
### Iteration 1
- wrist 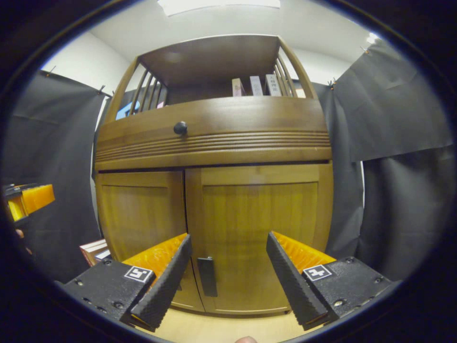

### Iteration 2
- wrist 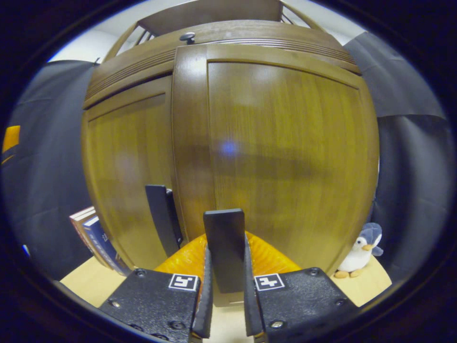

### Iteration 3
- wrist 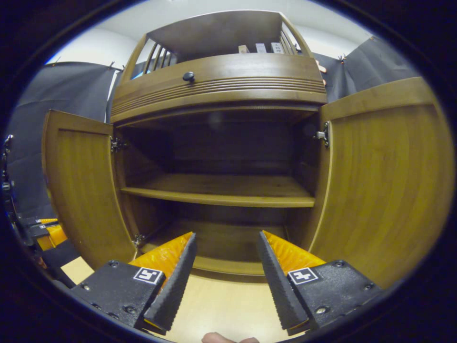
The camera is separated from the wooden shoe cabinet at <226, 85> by 24.8 cm.
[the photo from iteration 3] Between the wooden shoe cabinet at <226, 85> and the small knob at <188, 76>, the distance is 8.4 cm.
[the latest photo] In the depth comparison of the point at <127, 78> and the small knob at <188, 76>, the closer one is the small knob at <188, 76>.
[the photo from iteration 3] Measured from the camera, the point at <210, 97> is 25.7 cm away.
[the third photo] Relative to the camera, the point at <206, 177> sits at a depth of 54.2 cm.
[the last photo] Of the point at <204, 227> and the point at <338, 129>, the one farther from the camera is the point at <204, 227>.
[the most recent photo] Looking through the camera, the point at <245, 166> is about 58.4 cm away.
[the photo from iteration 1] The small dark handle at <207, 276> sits 23.6 cm from the camera.
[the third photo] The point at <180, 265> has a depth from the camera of 8.8 cm.
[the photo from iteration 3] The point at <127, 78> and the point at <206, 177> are 50.0 cm apart.
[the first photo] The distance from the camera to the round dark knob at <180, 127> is 25.2 cm.
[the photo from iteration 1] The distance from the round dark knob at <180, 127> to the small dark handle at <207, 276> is 33.0 cm.
